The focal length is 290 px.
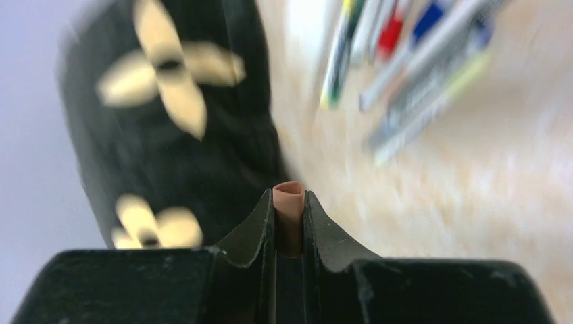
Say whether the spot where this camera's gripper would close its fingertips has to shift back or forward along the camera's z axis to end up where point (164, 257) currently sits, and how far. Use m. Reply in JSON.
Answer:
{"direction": "back", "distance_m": 0.114}

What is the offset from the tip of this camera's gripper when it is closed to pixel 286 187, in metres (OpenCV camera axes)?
(-0.002, -0.007, -0.010)

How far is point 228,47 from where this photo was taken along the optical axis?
35.8 cm

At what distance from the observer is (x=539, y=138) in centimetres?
18.6

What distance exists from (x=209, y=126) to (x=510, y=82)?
28.0cm

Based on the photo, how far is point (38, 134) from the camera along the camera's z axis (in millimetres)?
473

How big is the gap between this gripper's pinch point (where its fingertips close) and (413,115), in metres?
0.14

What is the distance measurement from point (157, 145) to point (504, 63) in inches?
12.65

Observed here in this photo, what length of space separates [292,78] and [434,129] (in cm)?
17.5

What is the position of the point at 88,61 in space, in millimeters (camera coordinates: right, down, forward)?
(-249, -124, 356)

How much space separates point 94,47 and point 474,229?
1.472 ft

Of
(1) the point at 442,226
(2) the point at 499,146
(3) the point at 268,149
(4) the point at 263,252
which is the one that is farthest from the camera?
(3) the point at 268,149

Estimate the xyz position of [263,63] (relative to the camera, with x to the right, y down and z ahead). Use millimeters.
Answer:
(-35, -123, 365)

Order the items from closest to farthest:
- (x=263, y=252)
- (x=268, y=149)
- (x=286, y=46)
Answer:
(x=263, y=252)
(x=286, y=46)
(x=268, y=149)

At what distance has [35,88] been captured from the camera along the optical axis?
48.5 cm

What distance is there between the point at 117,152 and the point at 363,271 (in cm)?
36.4

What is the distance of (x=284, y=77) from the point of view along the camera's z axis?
358mm

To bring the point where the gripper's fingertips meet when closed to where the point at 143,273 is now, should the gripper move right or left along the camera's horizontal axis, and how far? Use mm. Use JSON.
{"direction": "left", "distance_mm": 17}

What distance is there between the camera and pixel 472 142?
0.22 meters

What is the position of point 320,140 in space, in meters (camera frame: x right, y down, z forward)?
(0.034, -0.025, 0.341)

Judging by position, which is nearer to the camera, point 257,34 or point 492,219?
point 492,219

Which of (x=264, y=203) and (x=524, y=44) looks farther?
(x=524, y=44)

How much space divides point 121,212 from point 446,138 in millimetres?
347

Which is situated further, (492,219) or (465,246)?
(465,246)

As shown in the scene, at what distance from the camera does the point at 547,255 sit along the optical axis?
20.0 centimetres

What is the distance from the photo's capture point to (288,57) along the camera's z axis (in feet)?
1.12

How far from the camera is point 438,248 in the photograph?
26.3 centimetres
